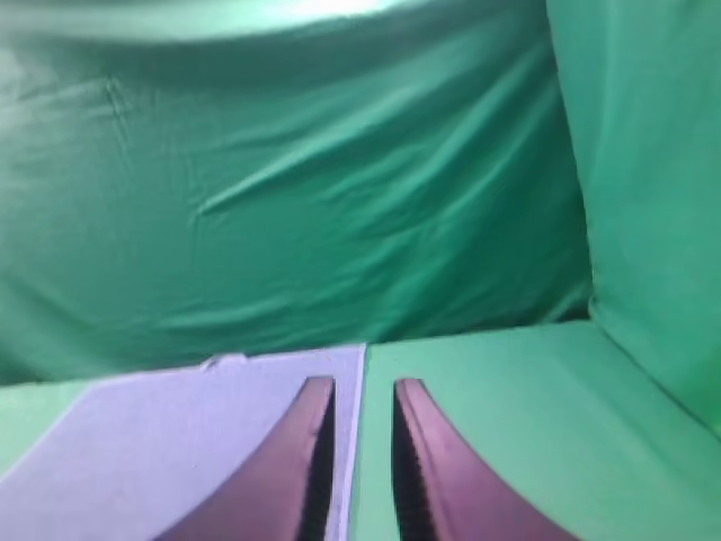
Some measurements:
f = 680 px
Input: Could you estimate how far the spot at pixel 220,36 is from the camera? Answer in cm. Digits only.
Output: 70.0
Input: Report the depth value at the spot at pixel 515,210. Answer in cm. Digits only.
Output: 76.4
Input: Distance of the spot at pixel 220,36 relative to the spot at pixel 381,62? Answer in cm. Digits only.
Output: 16.6
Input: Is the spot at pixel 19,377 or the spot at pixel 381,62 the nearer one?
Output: spot at pixel 381,62
